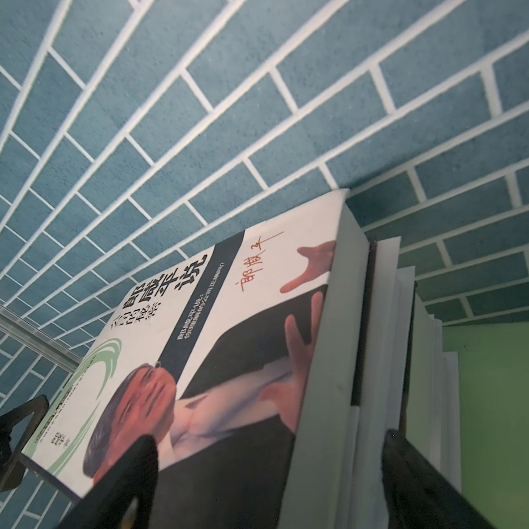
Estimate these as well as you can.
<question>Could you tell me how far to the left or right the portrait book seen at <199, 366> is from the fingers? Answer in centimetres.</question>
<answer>3.1 cm left to line up with the portrait book seen at <199, 366>.</answer>
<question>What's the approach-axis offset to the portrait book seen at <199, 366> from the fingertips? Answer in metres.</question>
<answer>About 0.055 m along the axis.</answer>
